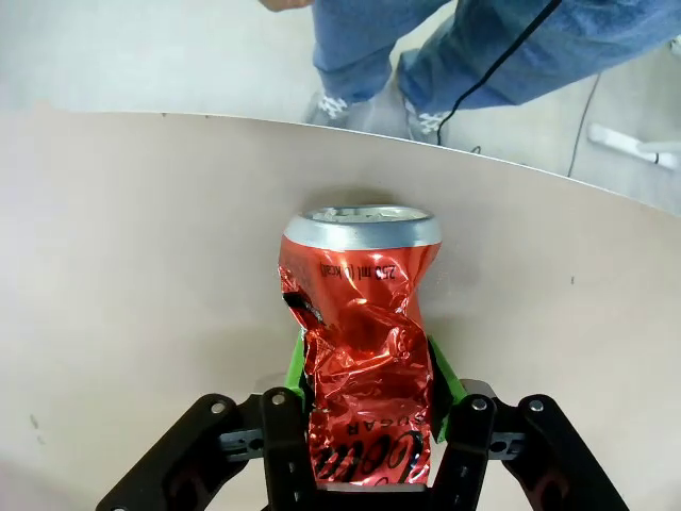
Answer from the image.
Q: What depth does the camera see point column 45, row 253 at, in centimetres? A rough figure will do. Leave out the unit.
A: 12
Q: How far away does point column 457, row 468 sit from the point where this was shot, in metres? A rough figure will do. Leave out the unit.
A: 0.08
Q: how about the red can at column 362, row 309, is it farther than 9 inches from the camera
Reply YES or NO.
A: NO
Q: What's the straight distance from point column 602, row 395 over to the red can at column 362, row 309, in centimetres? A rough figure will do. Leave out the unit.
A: 17
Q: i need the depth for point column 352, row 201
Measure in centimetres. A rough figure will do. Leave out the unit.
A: 13
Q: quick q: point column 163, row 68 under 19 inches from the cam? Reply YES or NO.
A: NO
